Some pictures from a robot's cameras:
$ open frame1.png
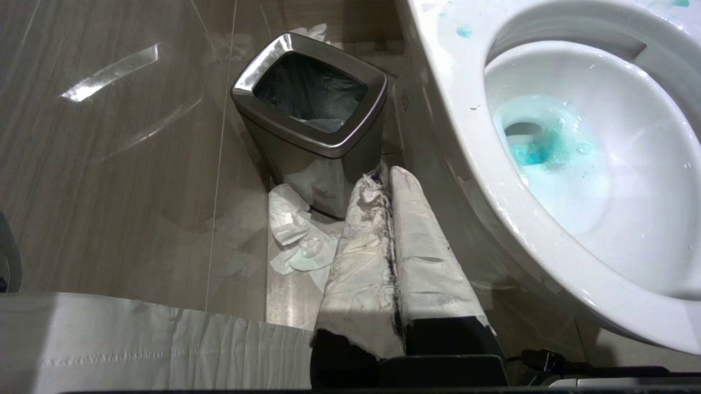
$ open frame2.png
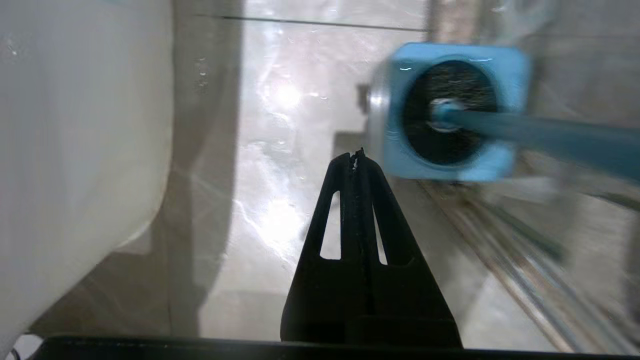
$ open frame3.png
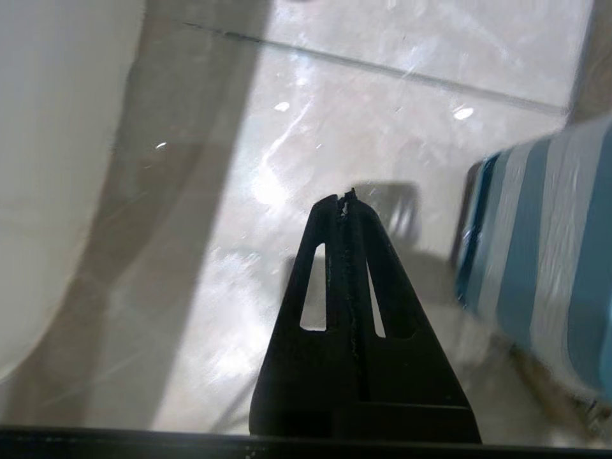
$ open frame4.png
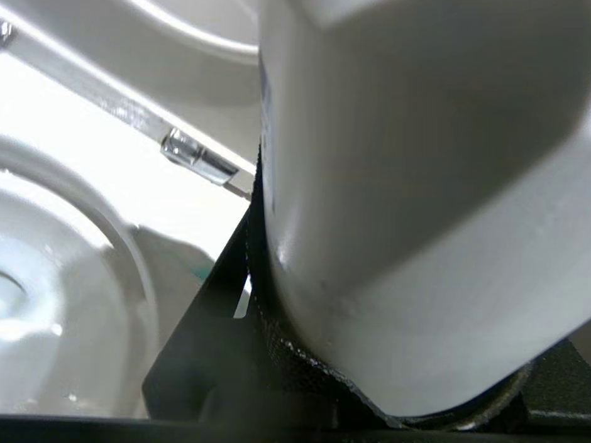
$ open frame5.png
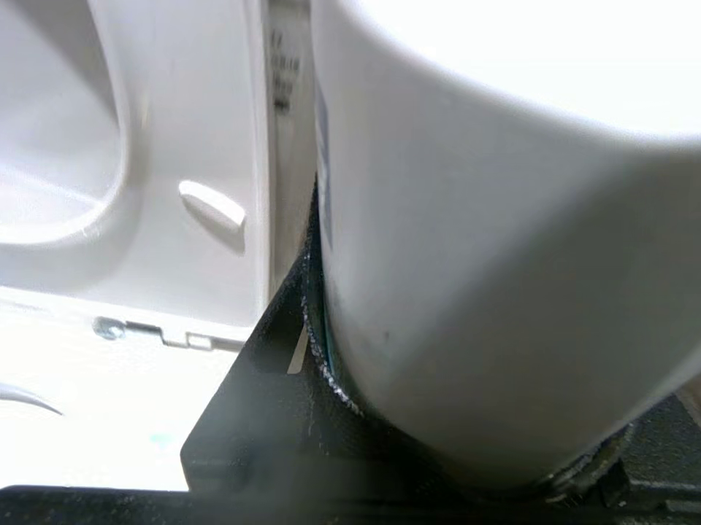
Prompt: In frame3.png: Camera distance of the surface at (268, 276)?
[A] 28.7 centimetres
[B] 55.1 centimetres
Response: A

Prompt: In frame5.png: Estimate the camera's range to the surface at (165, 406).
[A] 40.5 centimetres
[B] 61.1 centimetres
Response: A

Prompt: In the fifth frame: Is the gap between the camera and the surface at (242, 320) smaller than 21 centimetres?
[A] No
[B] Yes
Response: A

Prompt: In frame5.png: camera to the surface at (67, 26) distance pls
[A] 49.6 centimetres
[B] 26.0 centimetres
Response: B

